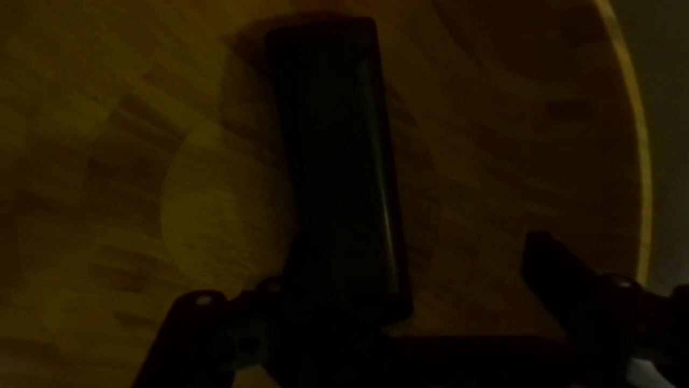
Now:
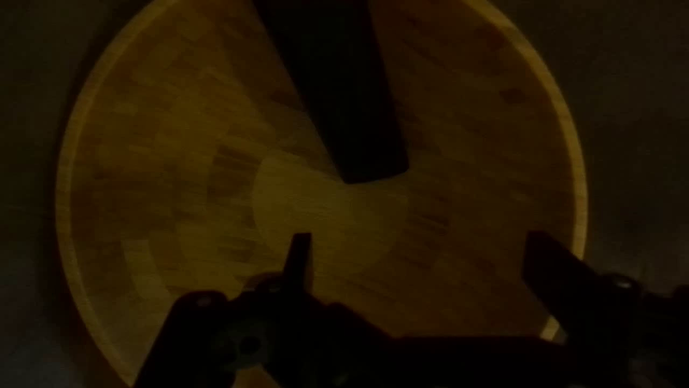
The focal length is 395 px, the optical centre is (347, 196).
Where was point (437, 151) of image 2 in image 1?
[430, 165]
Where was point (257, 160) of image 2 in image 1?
[181, 134]
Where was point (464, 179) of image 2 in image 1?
[458, 204]
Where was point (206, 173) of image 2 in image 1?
[94, 136]
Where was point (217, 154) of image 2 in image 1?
[120, 108]
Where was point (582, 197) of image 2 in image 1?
[643, 246]
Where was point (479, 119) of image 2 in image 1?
[500, 133]
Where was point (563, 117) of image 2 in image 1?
[640, 146]
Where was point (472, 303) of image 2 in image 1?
hidden
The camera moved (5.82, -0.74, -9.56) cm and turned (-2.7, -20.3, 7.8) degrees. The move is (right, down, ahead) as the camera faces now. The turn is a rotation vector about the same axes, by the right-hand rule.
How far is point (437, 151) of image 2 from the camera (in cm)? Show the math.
Same point in image 1: (430, 165)
Lens distortion: small
With the camera's turn undone = (430, 165) rotated by (2.7, 20.3, -7.8) degrees = (588, 116)
Shift in x = 588 - 437 = 151 px
Pixels from centre = 588 - 347 = 241 px
Depth = (focal length * move right - pixels from centre * move ahead) / shift = (395 * 5.82 - 241 * (-9.56)) / 151 = (2298.9 - (-2303.96)) / 151 = 4602.86 / 151 = 30.5 cm
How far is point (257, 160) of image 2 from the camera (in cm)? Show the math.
Same point in image 1: (181, 134)
Lens distortion: small
With the camera's turn undone = (181, 134) rotated by (2.7, 20.3, -7.8) degrees = (321, 133)
Shift in x = 321 - 257 = 64 px
Pixels from centre = 321 - 347 = -26 px
Depth = (focal length * move right - pixels from centre * move ahead) / shift = (395 * 5.82 - (-26) * (-9.56)) / 64 = (2298.9 - 248.56) / 64 = 2050.34 / 64 = 32.0 cm
